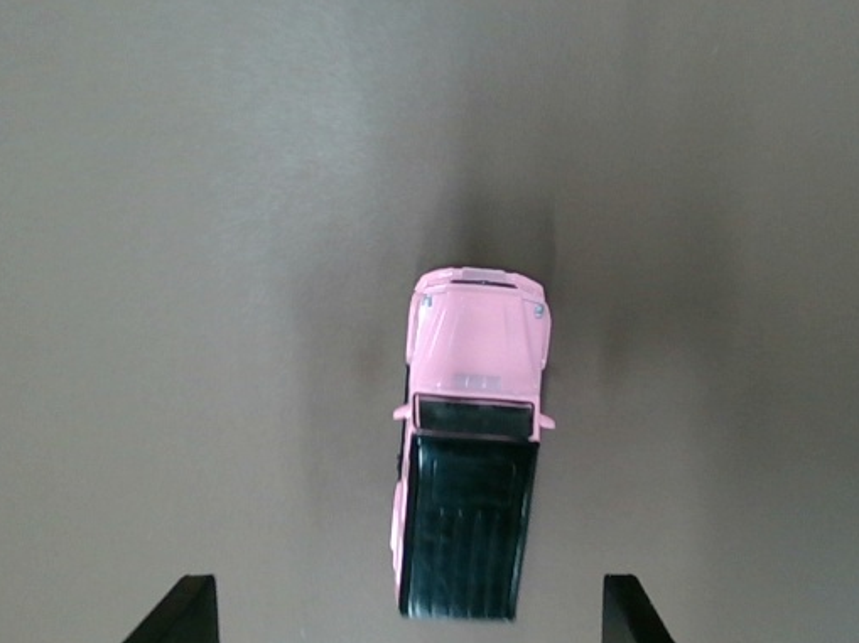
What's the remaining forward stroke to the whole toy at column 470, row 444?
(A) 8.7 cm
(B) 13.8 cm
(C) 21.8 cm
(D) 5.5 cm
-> D
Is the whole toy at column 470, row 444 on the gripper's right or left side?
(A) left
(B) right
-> B
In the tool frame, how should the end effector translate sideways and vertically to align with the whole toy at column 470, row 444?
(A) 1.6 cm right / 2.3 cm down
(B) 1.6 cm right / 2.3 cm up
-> B
